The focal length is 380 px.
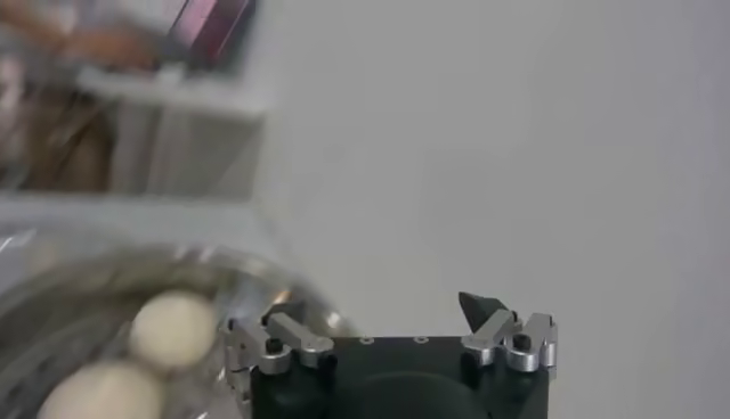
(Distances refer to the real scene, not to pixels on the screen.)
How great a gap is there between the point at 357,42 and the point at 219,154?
571 mm

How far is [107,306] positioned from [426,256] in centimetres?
40.0

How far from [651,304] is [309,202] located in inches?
23.12

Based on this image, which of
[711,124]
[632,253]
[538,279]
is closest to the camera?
[711,124]

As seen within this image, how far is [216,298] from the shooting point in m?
0.410

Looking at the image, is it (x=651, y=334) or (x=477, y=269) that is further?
(x=477, y=269)

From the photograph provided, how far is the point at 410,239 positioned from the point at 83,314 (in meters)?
0.416

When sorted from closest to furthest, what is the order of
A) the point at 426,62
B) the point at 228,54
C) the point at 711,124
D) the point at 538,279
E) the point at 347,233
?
the point at 711,124 < the point at 538,279 < the point at 426,62 < the point at 347,233 < the point at 228,54

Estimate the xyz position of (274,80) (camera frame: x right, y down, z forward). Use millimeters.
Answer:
(-222, -323, 890)

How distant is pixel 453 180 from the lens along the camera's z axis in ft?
1.766

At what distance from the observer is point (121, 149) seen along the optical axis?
1380mm

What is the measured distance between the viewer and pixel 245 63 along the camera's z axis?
98.9 cm

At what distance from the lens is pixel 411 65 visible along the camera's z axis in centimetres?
60.4

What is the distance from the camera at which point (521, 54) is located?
467 millimetres

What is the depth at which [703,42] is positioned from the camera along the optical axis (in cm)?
33.0

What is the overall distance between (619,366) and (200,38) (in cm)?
118.7

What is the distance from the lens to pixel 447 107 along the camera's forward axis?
549 millimetres

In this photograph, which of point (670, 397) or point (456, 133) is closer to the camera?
point (670, 397)

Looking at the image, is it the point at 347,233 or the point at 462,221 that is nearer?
the point at 462,221

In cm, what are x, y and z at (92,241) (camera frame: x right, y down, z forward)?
(-45.9, 4.3, 62.2)

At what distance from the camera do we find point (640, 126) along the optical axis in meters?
0.368

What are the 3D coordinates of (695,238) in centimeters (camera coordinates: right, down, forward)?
(29.4, 2.0, 33.4)

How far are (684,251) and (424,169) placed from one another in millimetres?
329
